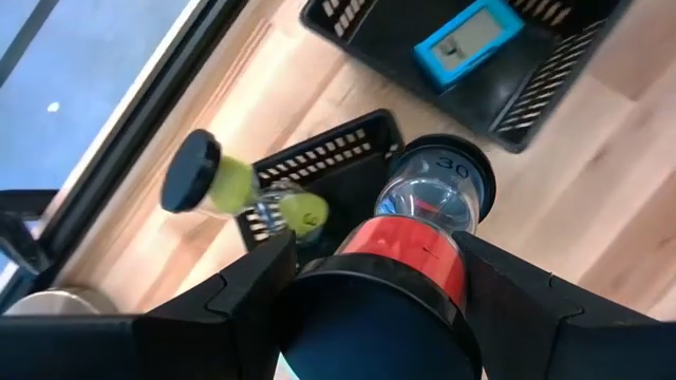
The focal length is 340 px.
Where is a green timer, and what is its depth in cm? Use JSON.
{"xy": [228, 189], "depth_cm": 18.5}
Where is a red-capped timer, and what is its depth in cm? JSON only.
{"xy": [410, 249], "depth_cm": 8.3}
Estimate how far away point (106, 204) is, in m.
0.282
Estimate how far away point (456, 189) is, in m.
0.127
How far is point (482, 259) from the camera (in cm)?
8.5
